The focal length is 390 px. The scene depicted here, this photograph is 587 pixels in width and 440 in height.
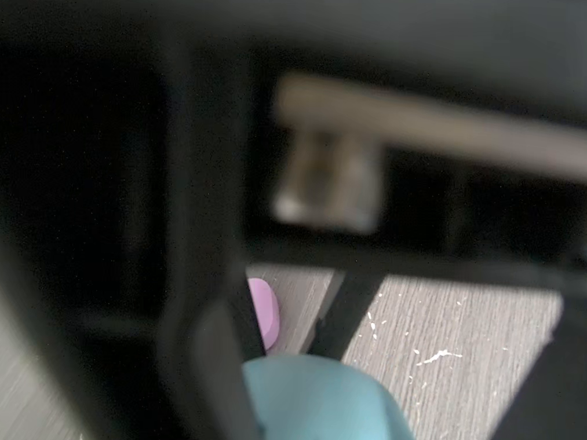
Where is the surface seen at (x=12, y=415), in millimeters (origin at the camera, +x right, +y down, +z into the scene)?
(-272, 178, 369)

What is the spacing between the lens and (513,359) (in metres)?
0.26

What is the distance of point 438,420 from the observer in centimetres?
25.5

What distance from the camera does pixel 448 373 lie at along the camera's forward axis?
270mm

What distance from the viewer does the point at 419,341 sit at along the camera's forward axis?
290 millimetres

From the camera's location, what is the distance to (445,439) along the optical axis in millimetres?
247

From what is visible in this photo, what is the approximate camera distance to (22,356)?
1.361 feet

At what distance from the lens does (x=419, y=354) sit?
284mm

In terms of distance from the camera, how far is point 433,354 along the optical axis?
0.922 feet

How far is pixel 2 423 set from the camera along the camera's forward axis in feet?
1.21
